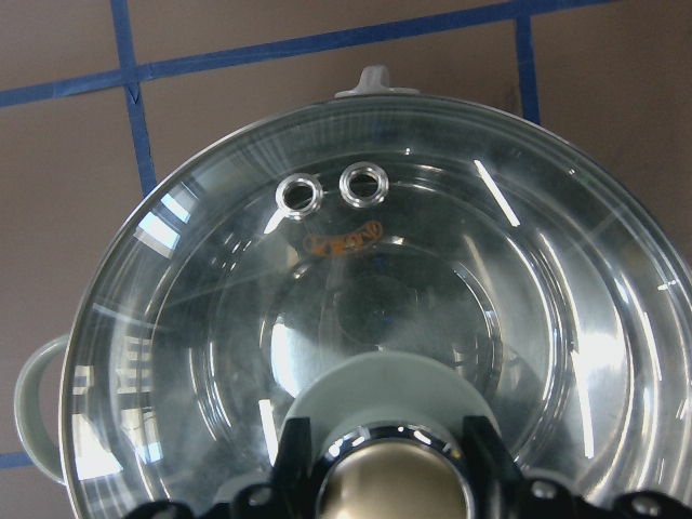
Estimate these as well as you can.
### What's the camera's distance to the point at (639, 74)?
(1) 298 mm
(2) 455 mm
1

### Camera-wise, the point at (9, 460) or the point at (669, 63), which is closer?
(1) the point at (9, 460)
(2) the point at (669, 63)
2

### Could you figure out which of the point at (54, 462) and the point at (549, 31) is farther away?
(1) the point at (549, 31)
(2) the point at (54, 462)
1

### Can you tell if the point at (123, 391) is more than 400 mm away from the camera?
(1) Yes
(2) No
2

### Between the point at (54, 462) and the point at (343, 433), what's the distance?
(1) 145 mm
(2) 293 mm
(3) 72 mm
1

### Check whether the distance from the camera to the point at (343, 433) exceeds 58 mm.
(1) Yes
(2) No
1

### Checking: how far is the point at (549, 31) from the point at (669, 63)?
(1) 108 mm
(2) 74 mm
2

